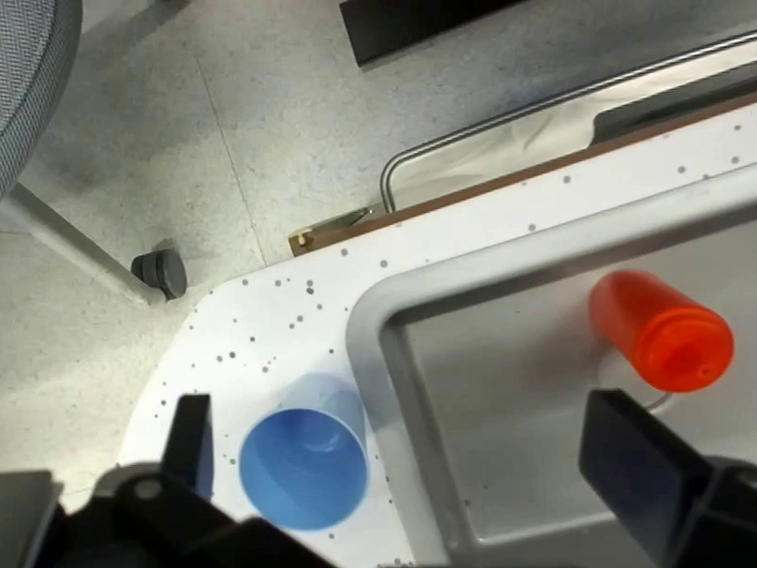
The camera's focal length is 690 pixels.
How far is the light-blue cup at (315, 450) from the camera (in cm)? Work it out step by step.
True size ≈ 4.2 cm
Endpoints: (239, 457), (363, 447)
Apparent size = sqrt((363 - 239)^2 + (457 - 447)^2) = 124 px
Distance from the camera = focal length * true size / apparent size = 690 * 4.2 / 124 = 23.4 cm
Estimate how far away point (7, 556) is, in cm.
9.1
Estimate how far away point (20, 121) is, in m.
0.44
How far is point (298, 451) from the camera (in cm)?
23.3
